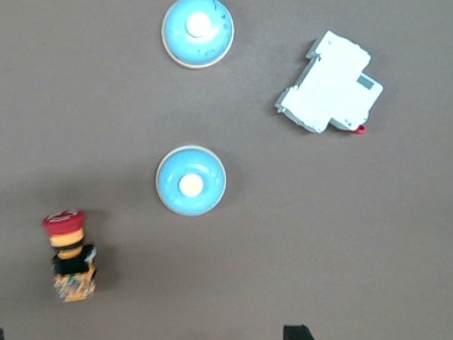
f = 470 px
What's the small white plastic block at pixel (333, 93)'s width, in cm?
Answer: In reality, the small white plastic block at pixel (333, 93) is 6.4 centimeters wide.
